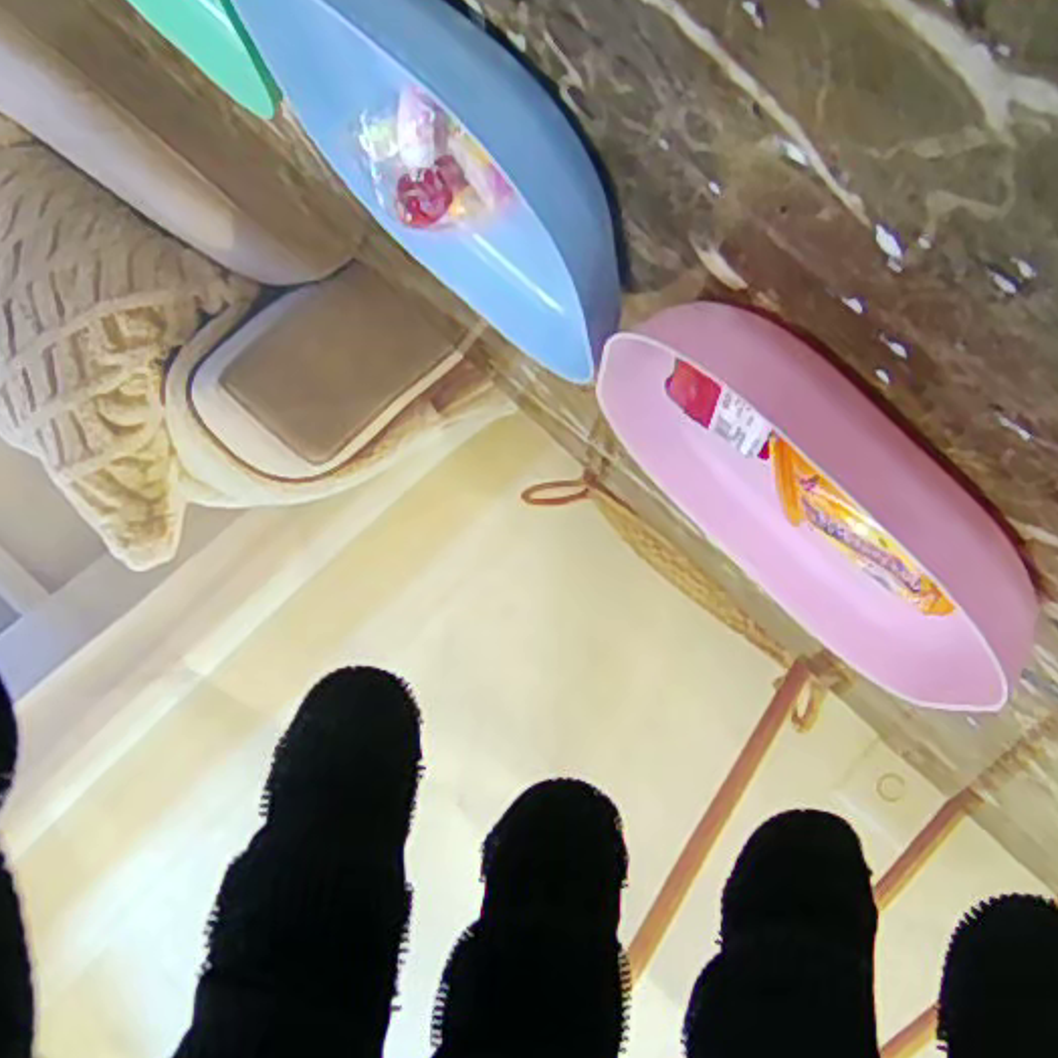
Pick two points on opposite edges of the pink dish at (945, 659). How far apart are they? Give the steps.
True span ≈ 11.9 cm
Edges: (641, 325), (1013, 681)
Span in the image = √((1013 - 641)² + (681 - 325)²) = 515 px
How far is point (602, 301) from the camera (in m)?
0.286
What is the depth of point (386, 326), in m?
0.626
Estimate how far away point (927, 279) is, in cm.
19.0
